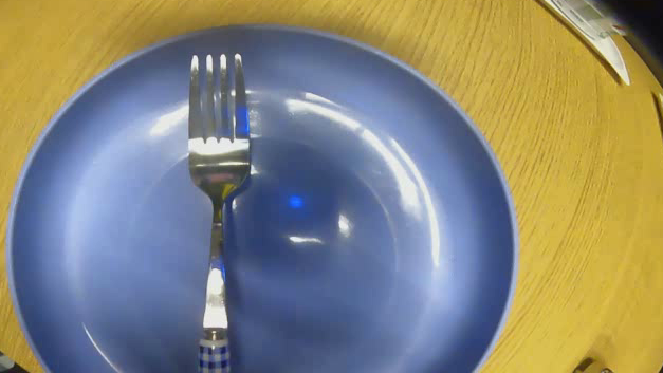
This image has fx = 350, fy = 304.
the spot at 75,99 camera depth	10 centimeters
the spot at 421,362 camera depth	13 centimeters
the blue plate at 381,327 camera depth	14 centimeters
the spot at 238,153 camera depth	12 centimeters
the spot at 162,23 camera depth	14 centimeters
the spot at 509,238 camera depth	13 centimeters
